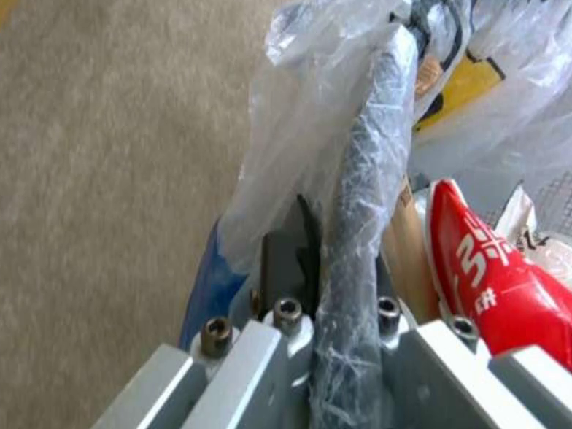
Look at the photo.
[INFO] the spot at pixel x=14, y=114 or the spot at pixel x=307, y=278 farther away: The spot at pixel x=14, y=114.
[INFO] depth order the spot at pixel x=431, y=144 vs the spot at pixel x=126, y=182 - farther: The spot at pixel x=126, y=182.
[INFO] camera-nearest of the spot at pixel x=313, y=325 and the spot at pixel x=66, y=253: The spot at pixel x=313, y=325.
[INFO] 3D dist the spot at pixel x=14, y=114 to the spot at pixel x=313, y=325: 46.9 centimetres.
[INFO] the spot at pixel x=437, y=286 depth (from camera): 13.7 centimetres.
